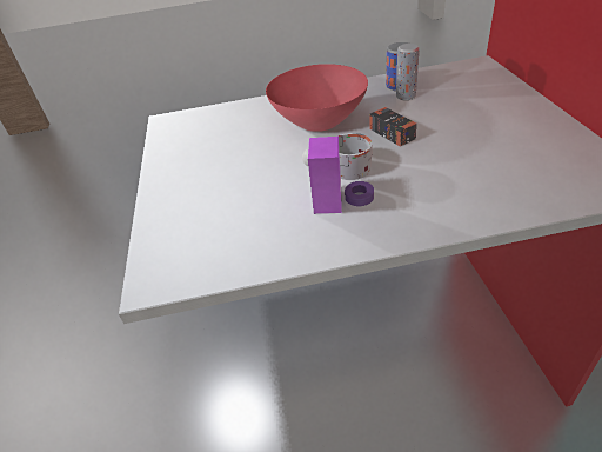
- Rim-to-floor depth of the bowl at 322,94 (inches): 3.7 in
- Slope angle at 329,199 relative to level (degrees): 90 deg
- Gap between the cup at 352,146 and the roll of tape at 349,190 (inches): 1.2 in
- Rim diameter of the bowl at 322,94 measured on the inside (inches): 9.8 in
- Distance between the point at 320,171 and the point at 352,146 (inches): 8.3 in
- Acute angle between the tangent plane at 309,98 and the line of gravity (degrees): 44 deg
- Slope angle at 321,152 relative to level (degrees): 2 deg
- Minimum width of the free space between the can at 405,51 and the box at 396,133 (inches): 4.8 in
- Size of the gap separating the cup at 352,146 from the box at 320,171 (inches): 1.5 in
